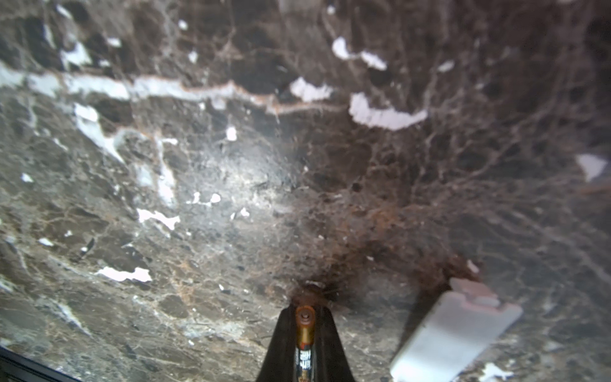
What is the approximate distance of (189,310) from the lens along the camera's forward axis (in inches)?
4.37

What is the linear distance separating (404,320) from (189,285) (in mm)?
100

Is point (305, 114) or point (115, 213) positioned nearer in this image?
point (305, 114)

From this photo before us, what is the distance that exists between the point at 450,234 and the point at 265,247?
67 mm

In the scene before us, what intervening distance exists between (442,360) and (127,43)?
15.6 centimetres

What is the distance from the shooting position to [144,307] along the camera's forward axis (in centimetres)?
11.6

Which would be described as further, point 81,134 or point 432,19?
point 81,134

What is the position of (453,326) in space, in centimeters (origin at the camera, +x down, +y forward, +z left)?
(4.3, 7.6, -5.4)

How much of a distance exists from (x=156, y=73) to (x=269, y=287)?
8.5cm

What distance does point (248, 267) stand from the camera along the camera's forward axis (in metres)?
0.093

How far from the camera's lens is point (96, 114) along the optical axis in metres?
0.076

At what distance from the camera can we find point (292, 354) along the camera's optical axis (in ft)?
0.217

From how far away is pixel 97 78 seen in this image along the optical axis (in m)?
0.070

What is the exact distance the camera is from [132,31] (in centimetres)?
6.3

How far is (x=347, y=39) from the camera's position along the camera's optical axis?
0.056 m

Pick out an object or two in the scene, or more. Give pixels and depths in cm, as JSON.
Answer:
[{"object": "batteries", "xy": [304, 333], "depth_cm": 8.8}, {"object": "white battery cover", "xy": [453, 330], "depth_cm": 7.7}]

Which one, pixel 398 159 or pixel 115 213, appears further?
pixel 115 213

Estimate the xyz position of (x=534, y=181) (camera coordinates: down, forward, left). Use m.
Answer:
(-0.005, 0.062, -0.068)
